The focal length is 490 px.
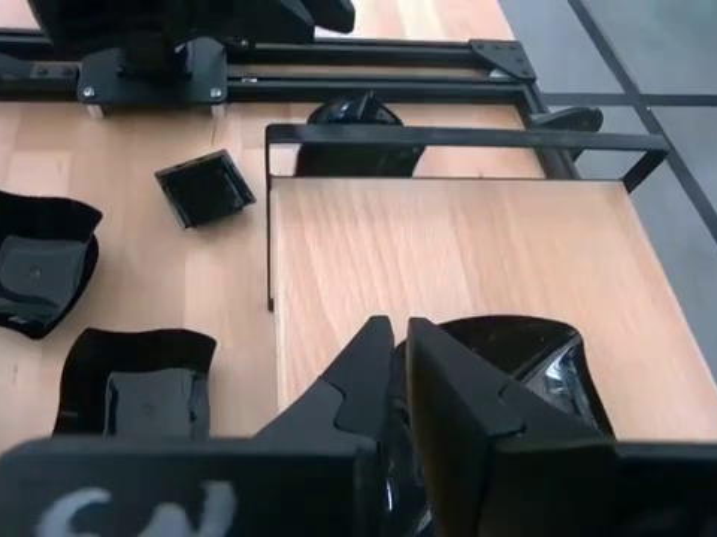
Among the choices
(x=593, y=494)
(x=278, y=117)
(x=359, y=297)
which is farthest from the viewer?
(x=278, y=117)

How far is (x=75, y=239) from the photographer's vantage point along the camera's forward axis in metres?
0.355

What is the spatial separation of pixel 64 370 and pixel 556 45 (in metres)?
2.168

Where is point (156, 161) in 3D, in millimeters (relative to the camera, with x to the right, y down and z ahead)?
(-176, -93, 418)

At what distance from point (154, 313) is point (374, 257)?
0.201 metres

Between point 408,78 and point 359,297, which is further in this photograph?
point 408,78

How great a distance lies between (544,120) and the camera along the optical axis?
46.7 cm

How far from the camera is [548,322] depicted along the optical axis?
199mm

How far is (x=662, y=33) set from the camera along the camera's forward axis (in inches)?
83.55

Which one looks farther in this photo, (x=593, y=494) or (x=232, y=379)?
(x=232, y=379)

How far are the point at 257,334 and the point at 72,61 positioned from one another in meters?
0.323

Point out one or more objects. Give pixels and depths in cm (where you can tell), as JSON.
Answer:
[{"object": "glossy black dish", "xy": [517, 366]}, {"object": "raised wooden shelf", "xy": [442, 254], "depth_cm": 23.6}]

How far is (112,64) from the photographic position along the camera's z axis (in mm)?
432

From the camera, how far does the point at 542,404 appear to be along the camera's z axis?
68 millimetres

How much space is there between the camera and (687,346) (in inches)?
9.11

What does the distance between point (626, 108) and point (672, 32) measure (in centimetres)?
65.8

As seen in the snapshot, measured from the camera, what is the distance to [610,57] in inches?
77.99

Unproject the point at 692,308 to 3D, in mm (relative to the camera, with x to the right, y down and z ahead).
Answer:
(983, 117, 1434)
